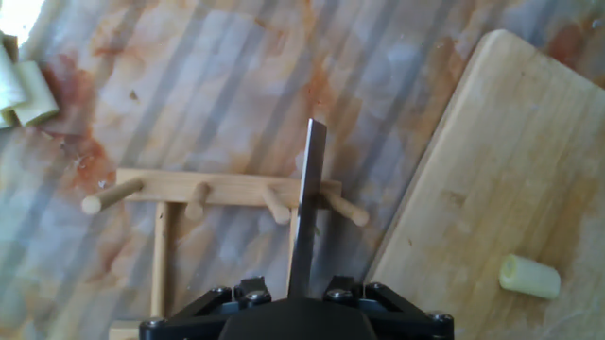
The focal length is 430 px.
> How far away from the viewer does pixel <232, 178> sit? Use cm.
Around 30.2 cm.
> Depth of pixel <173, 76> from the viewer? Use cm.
Around 30.1 cm.
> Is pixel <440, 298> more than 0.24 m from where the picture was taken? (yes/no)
Yes.
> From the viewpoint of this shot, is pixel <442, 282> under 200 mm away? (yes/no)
No.
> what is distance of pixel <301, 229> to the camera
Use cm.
Around 23.4 cm.
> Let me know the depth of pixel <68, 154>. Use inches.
Around 11.5 in.
